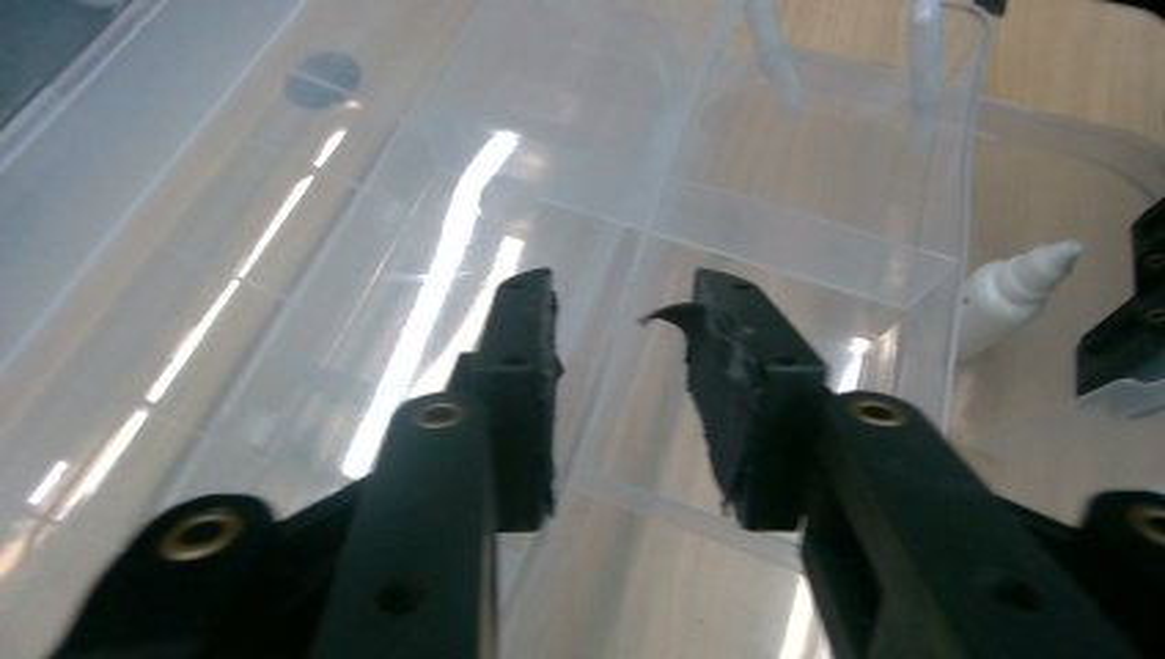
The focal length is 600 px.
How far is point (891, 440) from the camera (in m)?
0.070
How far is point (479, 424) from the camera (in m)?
0.073
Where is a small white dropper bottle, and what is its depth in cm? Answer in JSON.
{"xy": [1009, 286], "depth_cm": 24.5}
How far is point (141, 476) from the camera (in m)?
0.280
